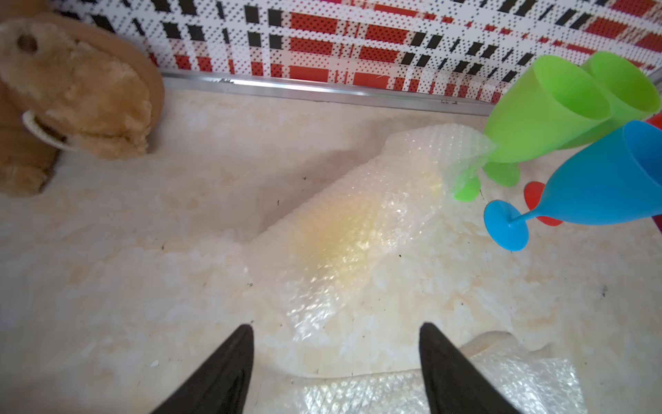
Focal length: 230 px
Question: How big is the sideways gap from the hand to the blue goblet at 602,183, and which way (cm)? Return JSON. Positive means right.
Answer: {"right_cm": 25.6}

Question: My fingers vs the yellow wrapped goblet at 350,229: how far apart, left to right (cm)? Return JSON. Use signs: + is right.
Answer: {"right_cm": 1.5}

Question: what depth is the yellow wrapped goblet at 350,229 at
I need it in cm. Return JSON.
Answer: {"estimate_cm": 21.2}

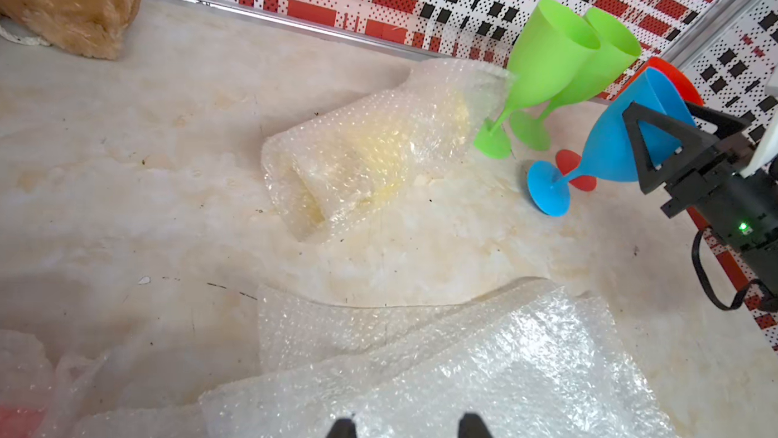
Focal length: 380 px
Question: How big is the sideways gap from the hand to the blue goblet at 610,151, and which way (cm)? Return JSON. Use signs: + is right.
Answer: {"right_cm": 22.2}

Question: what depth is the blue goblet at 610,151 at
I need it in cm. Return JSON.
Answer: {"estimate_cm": 40.4}

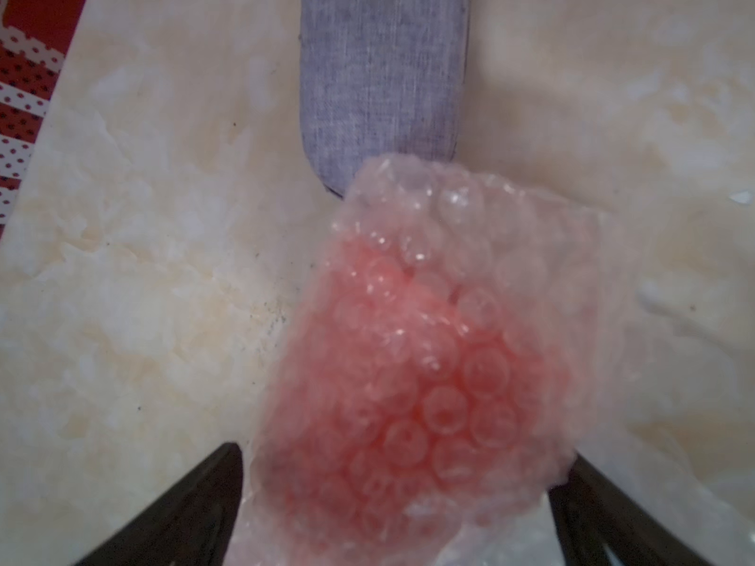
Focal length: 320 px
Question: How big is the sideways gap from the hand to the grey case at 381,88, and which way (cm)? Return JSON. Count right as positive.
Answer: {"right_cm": -0.3}

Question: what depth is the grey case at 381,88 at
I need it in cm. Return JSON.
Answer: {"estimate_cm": 11.0}

